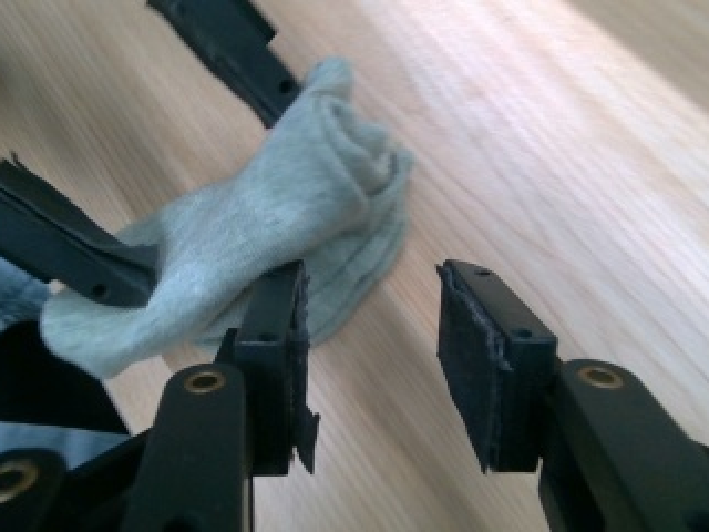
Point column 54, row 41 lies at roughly 0.170 m from the camera.
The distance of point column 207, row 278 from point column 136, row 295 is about 0.017 m.
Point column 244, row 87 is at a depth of 0.098 m.
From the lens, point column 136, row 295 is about 0.099 m away.
